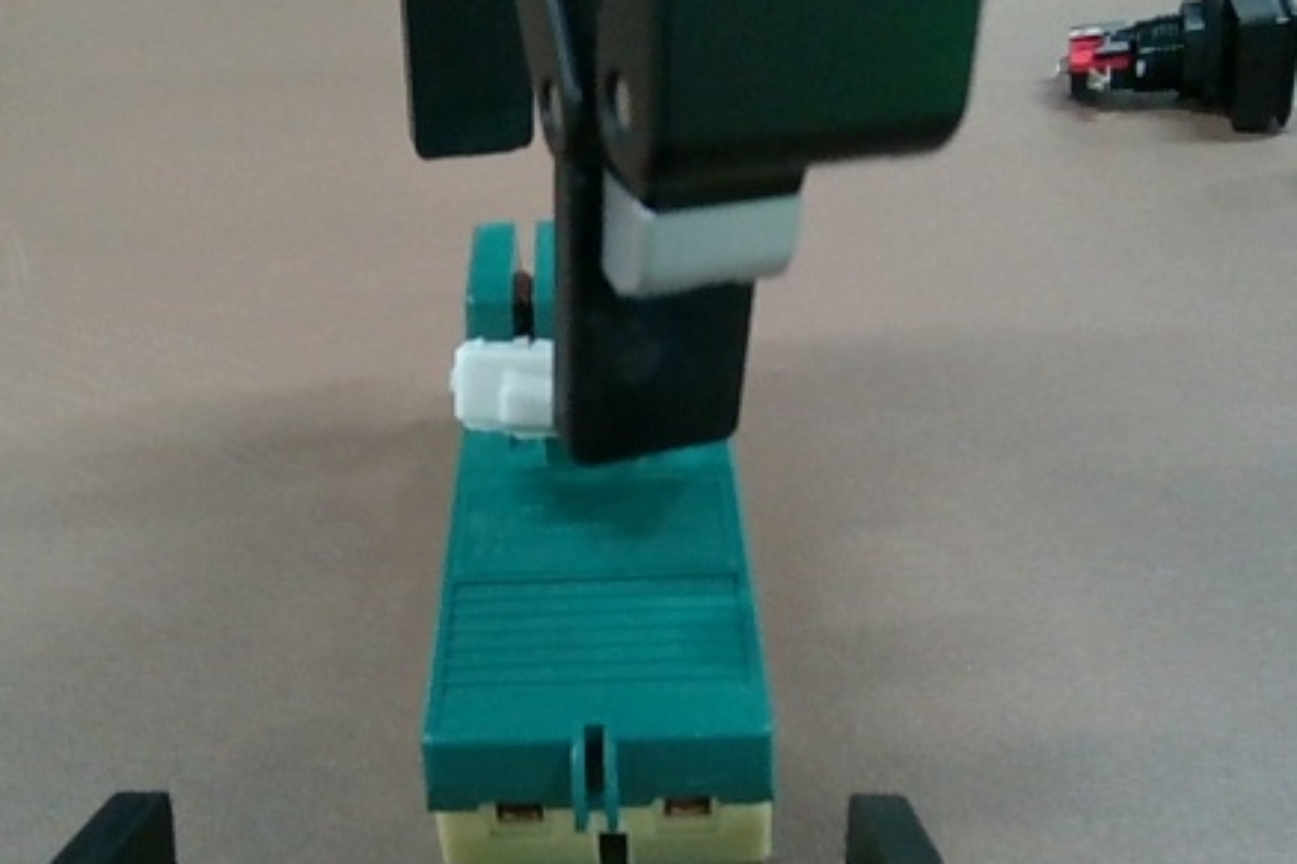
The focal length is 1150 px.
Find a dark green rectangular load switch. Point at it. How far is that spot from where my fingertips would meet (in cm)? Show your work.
Where the fingertips would meet: pixel (509, 863), depth ≈ 16.4 cm
Dark green rectangular load switch: pixel (601, 654), depth ≈ 14.7 cm
Forward = object depth - fingertip depth = 14.7 - 16.4 = -1.7 cm
Right of the fingertips ≈ 1.3 cm
Down from the fingertips ≈ -3.3 cm
Distance = √(forward² + right² + down²) = √((-1.7)² + 1.3² + (-3.3)²) = 3.9 cm
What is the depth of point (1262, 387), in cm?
23.2
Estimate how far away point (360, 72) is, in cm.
40.7
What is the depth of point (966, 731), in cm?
16.9
